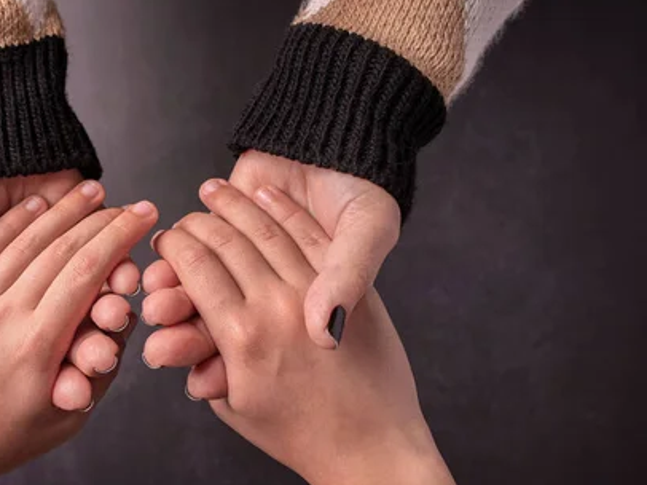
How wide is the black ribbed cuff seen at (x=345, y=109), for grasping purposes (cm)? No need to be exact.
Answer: 10
